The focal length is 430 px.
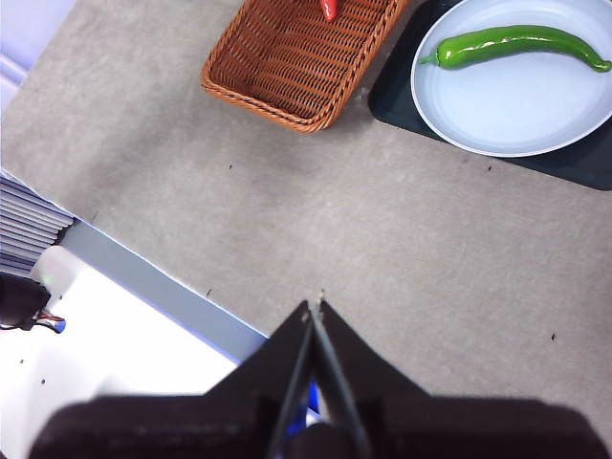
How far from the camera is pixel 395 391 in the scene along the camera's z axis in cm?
8.0

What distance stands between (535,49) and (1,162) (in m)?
0.789

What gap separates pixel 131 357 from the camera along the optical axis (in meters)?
0.508

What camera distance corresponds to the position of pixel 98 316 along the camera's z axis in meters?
0.543

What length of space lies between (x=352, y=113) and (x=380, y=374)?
1.468 ft

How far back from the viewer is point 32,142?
0.696 m

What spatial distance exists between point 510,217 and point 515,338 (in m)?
0.111

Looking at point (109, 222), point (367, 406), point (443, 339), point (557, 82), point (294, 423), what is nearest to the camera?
point (367, 406)

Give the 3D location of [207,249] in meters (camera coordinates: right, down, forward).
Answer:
(-0.126, 0.025, 0.514)

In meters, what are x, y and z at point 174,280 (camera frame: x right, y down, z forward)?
(-0.168, 0.063, 0.522)

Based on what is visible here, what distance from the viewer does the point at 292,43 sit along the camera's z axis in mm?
547

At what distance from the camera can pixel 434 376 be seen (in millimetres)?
388

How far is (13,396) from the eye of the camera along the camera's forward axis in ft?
1.794

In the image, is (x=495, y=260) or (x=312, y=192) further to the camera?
(x=312, y=192)

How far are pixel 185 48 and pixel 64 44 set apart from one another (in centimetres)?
27.4

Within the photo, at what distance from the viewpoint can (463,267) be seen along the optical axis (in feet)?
1.338

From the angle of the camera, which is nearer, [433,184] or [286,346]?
[286,346]
